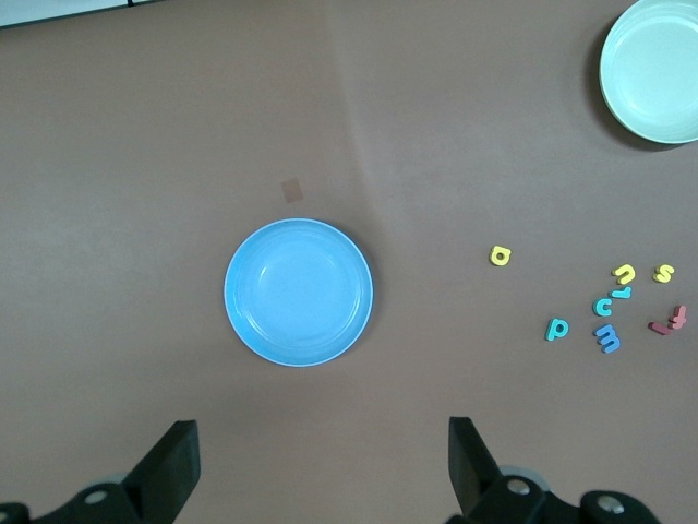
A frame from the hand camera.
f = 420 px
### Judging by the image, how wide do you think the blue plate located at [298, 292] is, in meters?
~0.198 m

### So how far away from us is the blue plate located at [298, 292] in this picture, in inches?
~22.9 in

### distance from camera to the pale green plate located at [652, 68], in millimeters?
~566 mm

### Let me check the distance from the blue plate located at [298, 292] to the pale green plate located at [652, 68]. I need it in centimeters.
~56.7 cm

